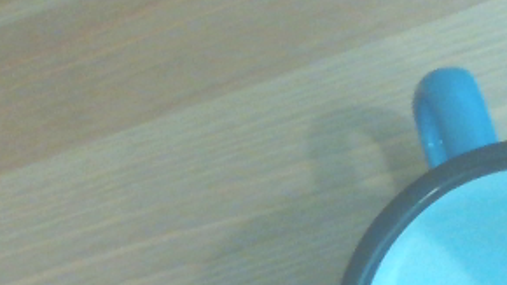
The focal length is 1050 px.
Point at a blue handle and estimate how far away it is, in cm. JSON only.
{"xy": [448, 107], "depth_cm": 25.7}
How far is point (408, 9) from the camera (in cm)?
32.1
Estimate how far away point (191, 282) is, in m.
0.316
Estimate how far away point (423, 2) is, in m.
0.321
